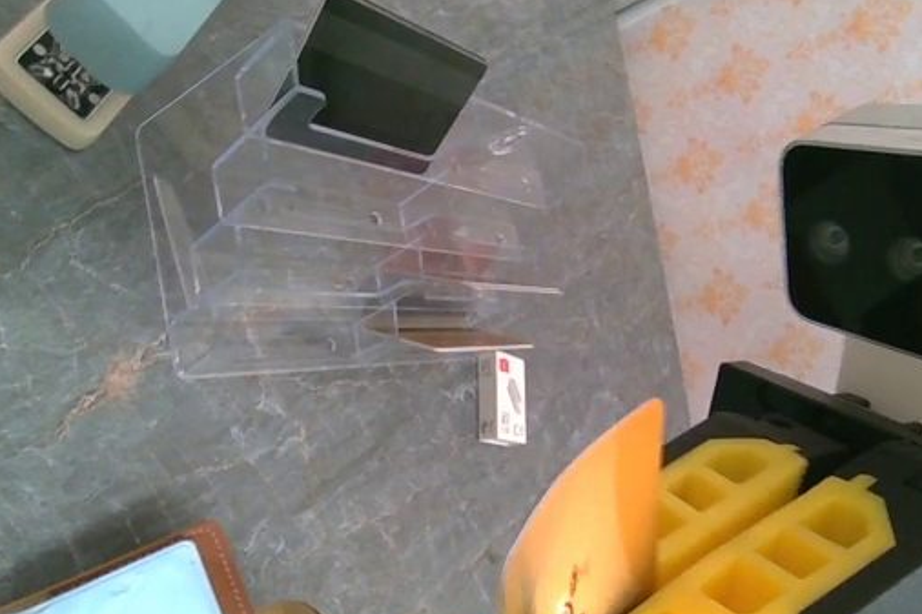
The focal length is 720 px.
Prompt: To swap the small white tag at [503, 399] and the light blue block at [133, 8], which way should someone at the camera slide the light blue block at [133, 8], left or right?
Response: right

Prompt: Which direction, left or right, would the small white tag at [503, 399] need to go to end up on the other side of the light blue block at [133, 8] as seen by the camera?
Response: left

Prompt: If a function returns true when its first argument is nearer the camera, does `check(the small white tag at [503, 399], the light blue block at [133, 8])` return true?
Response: no

